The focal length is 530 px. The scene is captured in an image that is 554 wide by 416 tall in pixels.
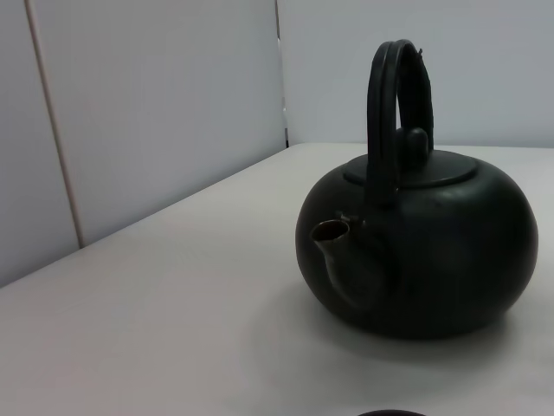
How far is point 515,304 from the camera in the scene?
0.32 metres

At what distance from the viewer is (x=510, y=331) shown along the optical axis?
289mm

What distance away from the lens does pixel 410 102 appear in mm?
314

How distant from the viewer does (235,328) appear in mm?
319

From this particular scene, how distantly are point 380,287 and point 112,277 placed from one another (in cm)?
23.6

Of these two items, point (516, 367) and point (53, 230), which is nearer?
point (516, 367)

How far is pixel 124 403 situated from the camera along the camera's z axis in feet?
0.87

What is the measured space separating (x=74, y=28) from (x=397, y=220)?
33.9 centimetres

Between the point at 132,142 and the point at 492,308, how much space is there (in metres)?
0.37

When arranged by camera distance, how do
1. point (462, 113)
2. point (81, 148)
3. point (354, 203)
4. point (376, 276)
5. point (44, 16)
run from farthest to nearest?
point (462, 113), point (81, 148), point (44, 16), point (354, 203), point (376, 276)

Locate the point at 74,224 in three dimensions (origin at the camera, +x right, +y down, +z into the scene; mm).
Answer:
(-173, 13, 469)

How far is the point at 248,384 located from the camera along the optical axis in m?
0.27

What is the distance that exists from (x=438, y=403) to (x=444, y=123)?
516 mm

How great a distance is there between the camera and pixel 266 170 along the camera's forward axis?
677 mm

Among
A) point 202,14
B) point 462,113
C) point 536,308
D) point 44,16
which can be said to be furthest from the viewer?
point 462,113

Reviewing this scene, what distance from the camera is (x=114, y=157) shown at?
19.75 inches

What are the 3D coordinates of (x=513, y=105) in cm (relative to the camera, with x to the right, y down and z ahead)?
(29.4, -12.7, 64.5)

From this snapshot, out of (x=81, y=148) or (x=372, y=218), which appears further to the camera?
(x=81, y=148)

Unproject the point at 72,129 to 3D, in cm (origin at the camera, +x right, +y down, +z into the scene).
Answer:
(-17.1, -6.9, 45.8)

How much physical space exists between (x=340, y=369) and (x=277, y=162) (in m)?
0.46

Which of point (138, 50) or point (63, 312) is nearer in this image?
point (63, 312)

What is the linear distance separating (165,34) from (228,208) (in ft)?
0.63

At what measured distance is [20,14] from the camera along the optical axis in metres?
0.41
